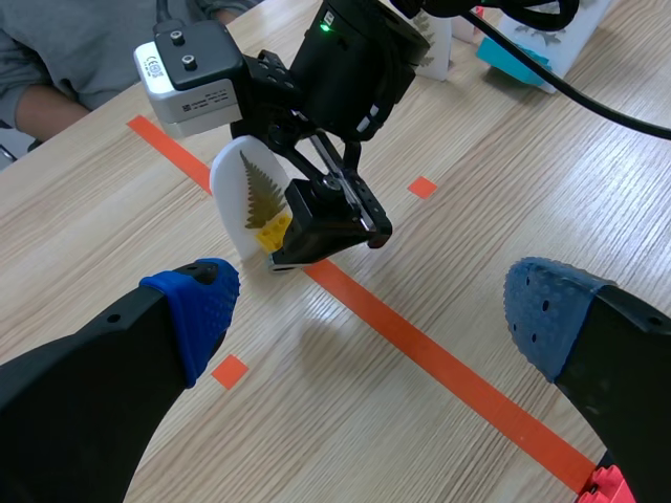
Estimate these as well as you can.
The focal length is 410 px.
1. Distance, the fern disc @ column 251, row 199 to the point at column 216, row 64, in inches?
4.3in.
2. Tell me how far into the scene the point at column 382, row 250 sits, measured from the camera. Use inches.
13.1in.
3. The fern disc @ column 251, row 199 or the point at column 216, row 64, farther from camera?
The fern disc @ column 251, row 199.
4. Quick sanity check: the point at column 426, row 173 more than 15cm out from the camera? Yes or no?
Yes.
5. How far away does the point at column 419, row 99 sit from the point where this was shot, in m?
0.423m.
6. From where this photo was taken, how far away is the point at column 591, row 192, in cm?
33.1cm.
